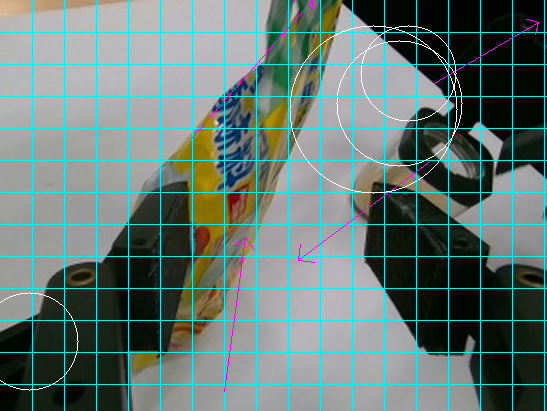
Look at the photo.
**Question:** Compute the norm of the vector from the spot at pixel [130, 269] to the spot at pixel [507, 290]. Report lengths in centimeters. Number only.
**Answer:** 7.0

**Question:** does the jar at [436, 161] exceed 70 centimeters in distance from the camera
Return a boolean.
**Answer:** False

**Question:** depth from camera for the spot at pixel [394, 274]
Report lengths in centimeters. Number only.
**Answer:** 9.6

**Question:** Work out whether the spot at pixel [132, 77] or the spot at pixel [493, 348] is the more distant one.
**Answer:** spot at pixel [132, 77]

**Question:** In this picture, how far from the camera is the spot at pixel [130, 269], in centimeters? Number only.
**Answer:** 7.2

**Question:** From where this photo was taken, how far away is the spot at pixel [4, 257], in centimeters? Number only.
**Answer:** 19.0

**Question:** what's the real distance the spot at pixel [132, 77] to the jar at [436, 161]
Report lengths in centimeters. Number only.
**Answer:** 25.2

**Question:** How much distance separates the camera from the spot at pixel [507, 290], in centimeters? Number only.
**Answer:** 6.9

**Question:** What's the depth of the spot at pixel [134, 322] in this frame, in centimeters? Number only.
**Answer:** 7.6

